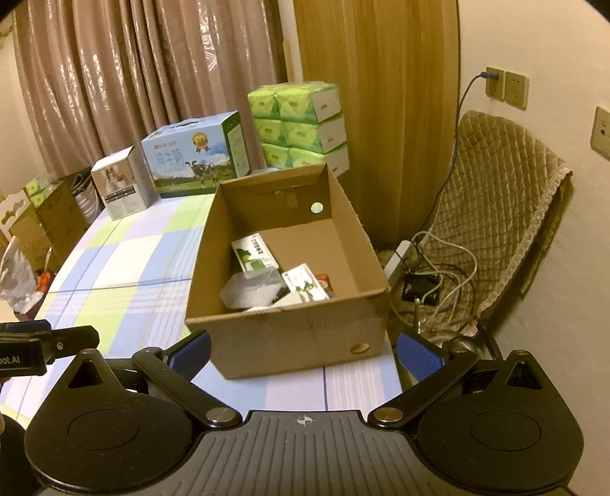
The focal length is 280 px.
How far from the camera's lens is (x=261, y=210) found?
1.800 feet

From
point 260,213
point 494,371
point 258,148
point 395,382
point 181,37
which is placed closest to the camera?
point 494,371

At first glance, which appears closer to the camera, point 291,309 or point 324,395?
point 291,309

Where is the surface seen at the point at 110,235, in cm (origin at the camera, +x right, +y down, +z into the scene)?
(-54.8, -8.3, 67.3)

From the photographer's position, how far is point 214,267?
1.295 ft

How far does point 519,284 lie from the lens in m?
0.59

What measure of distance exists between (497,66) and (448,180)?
0.40 m

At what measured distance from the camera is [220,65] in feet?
3.85

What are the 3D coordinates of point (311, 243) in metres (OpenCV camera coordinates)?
(0.014, -0.039, 0.535)

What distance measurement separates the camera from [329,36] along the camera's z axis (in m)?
0.57

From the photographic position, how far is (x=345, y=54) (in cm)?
61.1

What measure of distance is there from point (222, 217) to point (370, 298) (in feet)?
1.07

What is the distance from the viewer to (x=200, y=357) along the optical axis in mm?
111

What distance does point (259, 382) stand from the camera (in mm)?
338

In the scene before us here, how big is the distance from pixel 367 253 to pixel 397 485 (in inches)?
12.03

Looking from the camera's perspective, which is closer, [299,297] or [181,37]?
[299,297]

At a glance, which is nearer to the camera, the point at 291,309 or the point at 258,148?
the point at 291,309

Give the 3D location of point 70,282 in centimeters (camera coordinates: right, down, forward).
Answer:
(-59.2, 4.5, 54.5)

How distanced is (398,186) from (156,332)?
82.9 cm

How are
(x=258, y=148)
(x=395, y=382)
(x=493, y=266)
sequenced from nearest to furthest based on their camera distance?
(x=395, y=382)
(x=493, y=266)
(x=258, y=148)

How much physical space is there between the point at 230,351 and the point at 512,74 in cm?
81.5

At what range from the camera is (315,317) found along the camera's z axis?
0.28m

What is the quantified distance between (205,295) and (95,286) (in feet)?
1.30
